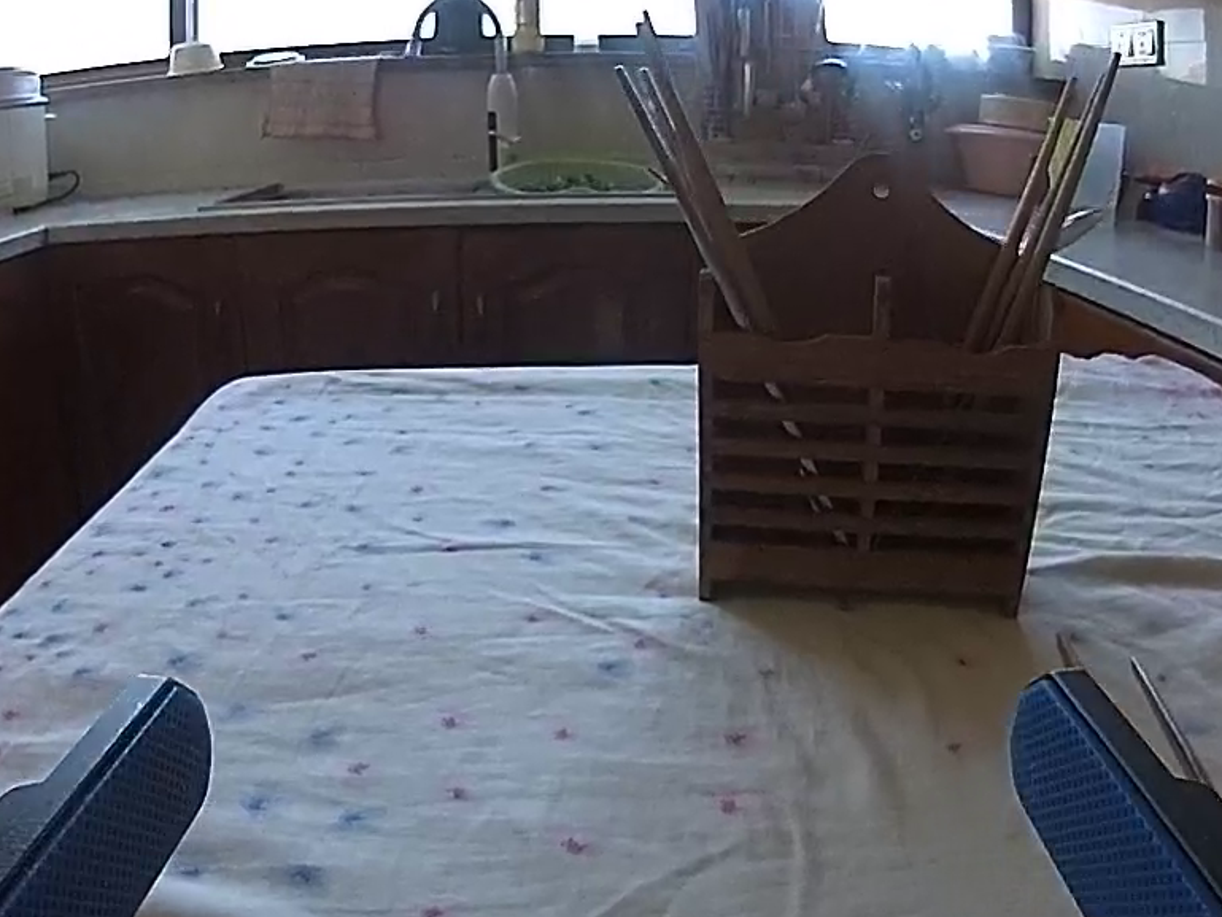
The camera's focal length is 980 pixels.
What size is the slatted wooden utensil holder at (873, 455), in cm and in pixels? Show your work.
True span ≈ 19.0 cm
Edge pixels: (865, 597), (888, 160)
Span in the image = √((888 − 865)² + (597 − 160)²) = 438 px
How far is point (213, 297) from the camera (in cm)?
147.0
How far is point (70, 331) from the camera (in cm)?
147.3
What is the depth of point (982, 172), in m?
1.769
